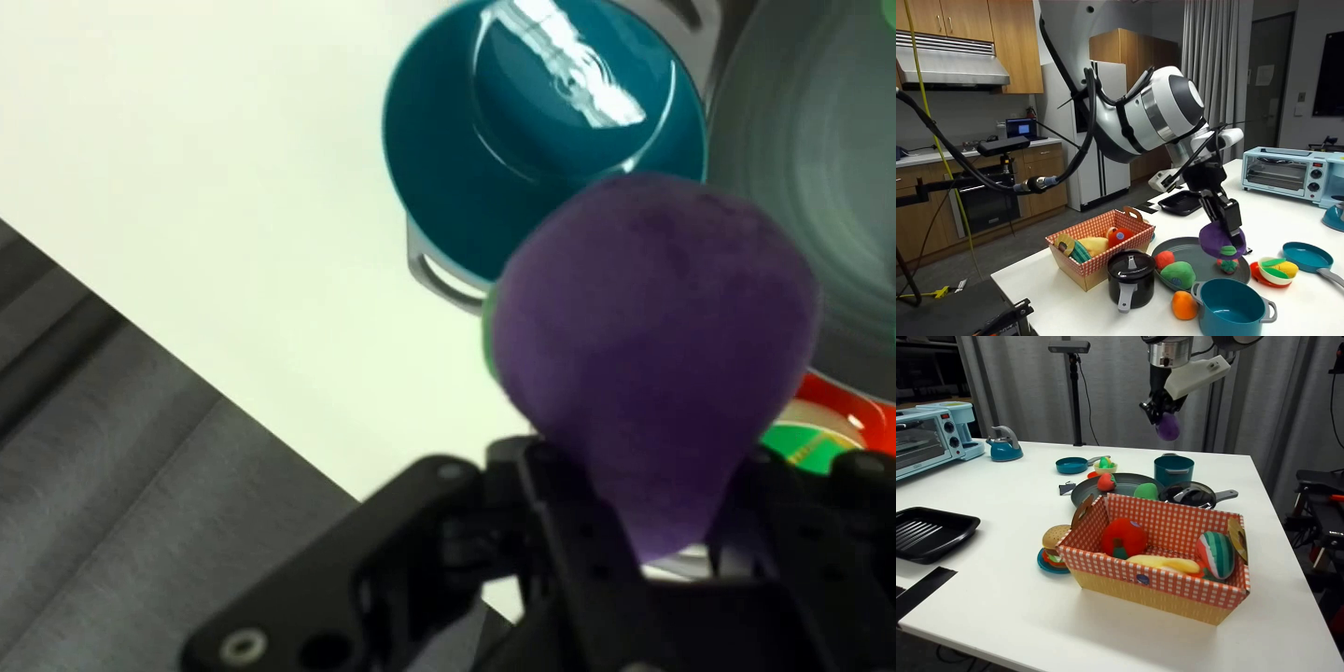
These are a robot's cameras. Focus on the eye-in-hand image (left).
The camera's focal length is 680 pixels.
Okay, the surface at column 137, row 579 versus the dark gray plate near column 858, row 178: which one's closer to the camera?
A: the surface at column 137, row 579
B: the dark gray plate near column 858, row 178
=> B
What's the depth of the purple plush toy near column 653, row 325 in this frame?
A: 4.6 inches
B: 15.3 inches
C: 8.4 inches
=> A
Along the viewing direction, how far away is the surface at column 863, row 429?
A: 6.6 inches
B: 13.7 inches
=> B
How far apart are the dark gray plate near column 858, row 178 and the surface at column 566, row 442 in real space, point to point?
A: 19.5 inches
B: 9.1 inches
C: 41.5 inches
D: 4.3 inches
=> B
